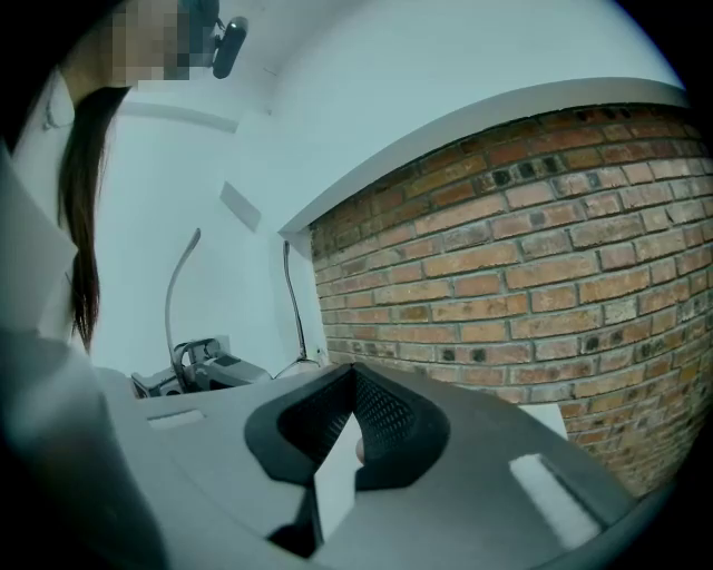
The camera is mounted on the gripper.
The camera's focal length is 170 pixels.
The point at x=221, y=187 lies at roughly 22 in from the camera.
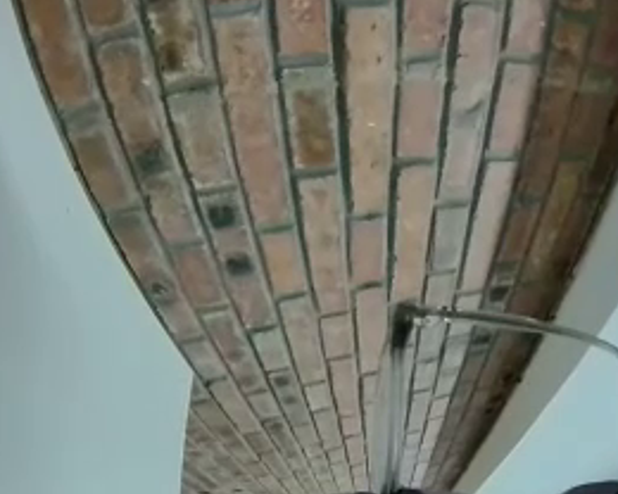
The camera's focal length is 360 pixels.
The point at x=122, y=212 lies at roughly 17 in from the camera.
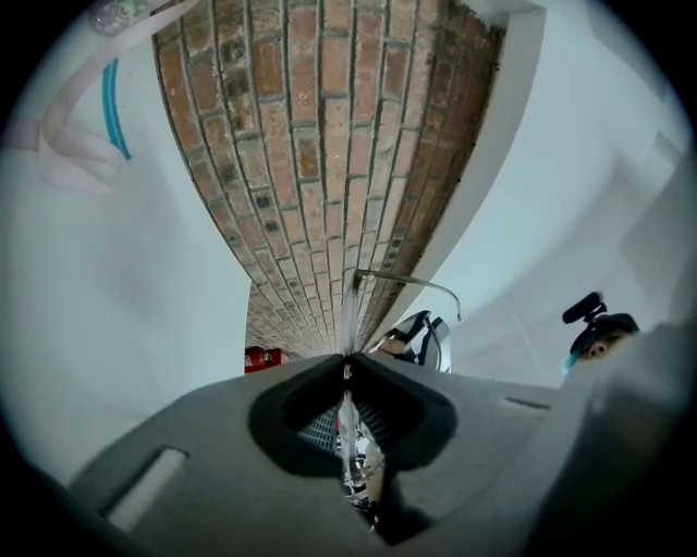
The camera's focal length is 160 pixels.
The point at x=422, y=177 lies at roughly 16 in from the camera.
